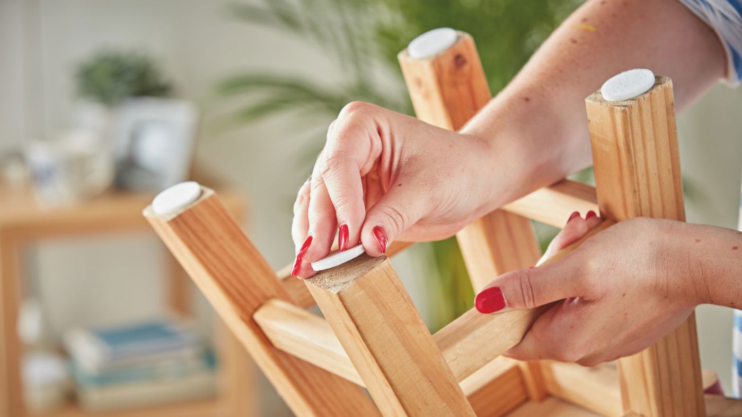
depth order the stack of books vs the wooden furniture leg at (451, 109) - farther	The stack of books
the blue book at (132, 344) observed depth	1.98 m
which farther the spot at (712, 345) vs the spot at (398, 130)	The spot at (712, 345)
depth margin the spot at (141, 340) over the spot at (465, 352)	1.26 m
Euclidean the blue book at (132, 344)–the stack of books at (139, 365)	0.04 m
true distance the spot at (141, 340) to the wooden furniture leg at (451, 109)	1.19 m
